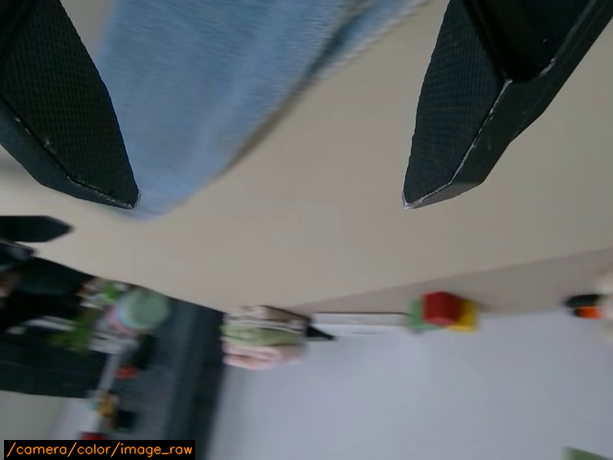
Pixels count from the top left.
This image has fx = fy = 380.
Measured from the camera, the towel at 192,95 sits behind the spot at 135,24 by 3.6 cm.
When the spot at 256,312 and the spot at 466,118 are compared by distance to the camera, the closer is the spot at 466,118.
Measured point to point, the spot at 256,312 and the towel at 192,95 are 62.4 cm apart.
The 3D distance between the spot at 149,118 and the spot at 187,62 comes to 6.7 cm.
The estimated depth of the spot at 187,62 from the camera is 20.7 cm.
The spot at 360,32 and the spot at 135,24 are 11.5 cm apart.
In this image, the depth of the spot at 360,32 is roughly 18.2 cm.
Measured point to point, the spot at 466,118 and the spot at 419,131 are 2.4 cm apart.
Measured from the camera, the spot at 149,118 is 25.7 cm away.
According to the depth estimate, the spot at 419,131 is 8.9 cm from the camera.
